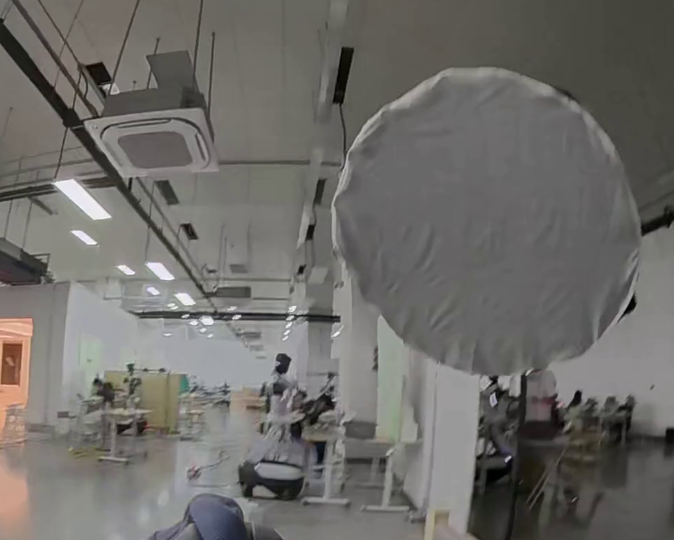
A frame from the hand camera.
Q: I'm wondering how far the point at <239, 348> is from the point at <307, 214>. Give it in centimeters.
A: Roughly 296 centimeters.
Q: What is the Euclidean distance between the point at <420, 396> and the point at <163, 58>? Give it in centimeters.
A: Roughly 504 centimeters in a straight line.
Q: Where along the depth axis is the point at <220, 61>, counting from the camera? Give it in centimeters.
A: About 475 centimeters.
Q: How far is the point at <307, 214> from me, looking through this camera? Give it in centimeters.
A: 748 centimeters.
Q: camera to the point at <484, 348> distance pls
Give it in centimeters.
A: I'd say 112 centimeters.
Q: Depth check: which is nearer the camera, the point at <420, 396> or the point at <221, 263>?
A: The point at <420, 396> is closer to the camera.
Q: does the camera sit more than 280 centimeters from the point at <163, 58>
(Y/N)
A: Y
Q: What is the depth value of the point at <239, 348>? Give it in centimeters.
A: Approximately 765 centimeters.
